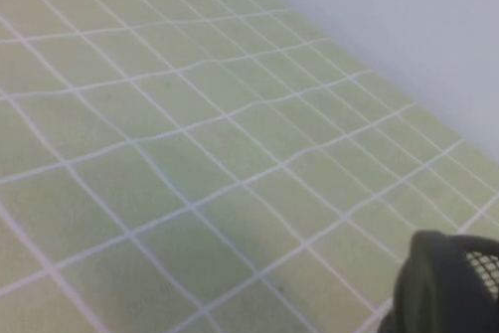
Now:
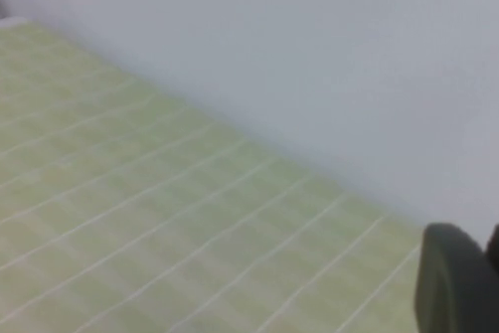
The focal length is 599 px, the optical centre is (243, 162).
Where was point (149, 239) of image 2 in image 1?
[109, 37]
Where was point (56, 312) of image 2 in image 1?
out of view
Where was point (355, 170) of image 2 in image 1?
[383, 40]
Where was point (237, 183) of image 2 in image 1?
[232, 20]
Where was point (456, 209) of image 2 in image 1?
out of view
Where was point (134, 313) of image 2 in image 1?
[74, 109]
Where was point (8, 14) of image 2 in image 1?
out of view
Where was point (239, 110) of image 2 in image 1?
out of view
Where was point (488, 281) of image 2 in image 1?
on the gripper
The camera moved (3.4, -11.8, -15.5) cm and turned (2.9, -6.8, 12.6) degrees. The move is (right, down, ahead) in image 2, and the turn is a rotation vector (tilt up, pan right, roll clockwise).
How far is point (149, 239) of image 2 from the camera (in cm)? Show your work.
Same point in image 1: (109, 37)
Lens distortion: small
Without the rotation = (109, 37) rotated by (-2.9, 6.8, -12.6) degrees = (162, 94)
Shift in y = 94 - 239 = -145 px
Pixels from centre = 94 - 162 = -68 px
Depth = (focal length * move down - pixels from centre * move ahead) / shift = (599 * (-11.8) - (-68) * (-15.5)) / (-145) = (-7068.2 - 1054) / (-145) = -8122.2 / (-145) = 56.0 cm
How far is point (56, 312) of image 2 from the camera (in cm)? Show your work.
Same point in image 1: out of view, so can't triangulate
Estimated depth: about 47.5 cm
